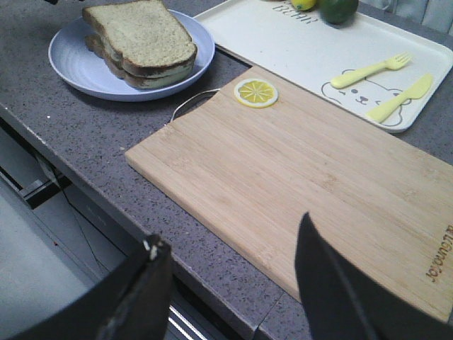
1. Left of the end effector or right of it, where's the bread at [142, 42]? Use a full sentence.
With the gripper as reference, the bread at [142, 42] sits to the left.
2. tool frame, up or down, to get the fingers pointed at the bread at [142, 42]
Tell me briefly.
It's up.
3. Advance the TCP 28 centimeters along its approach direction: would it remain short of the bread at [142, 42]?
Yes
